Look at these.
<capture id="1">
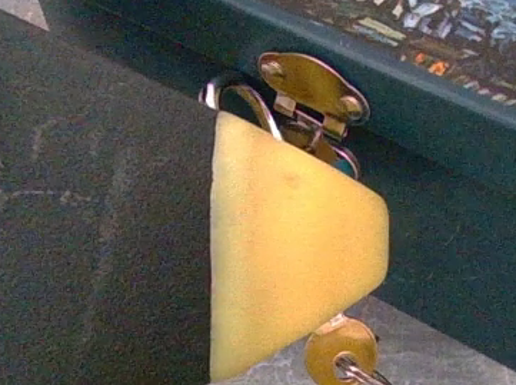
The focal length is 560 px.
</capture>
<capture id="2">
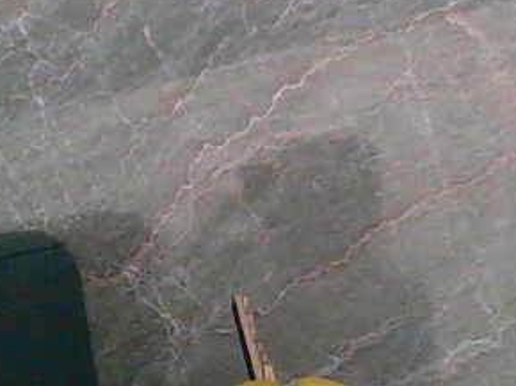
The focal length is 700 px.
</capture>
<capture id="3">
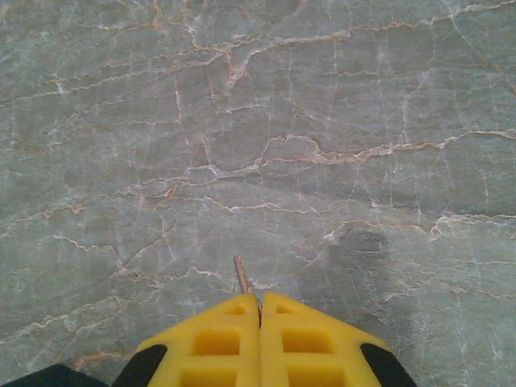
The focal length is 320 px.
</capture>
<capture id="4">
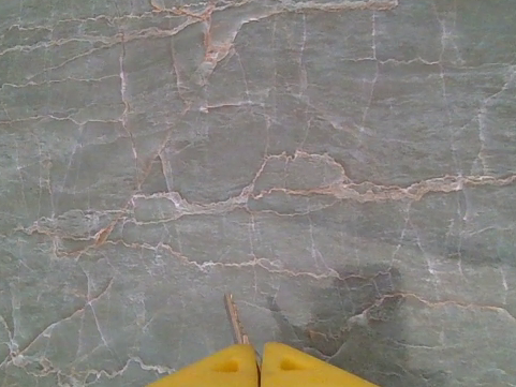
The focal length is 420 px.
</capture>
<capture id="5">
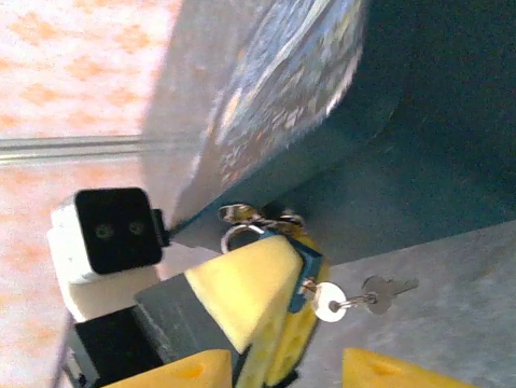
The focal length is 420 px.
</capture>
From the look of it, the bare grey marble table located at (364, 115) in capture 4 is 0.144 m from the camera.
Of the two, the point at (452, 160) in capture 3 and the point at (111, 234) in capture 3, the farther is the point at (111, 234) in capture 3.
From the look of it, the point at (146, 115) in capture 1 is 0.068 m from the camera.
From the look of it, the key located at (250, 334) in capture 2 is 0.146 m from the camera.
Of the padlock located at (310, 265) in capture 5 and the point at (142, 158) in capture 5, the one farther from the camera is the point at (142, 158) in capture 5.
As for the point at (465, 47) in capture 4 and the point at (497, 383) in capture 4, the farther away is the point at (465, 47) in capture 4.
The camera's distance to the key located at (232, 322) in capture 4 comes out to 0.136 m.
